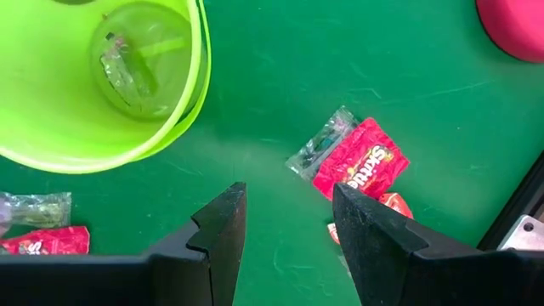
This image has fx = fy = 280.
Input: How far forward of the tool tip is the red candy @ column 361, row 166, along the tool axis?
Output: 14.8 cm along the approach axis.
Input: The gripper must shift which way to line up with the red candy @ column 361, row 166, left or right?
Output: I'd say right.
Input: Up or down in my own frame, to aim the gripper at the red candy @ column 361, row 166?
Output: Move the gripper down.
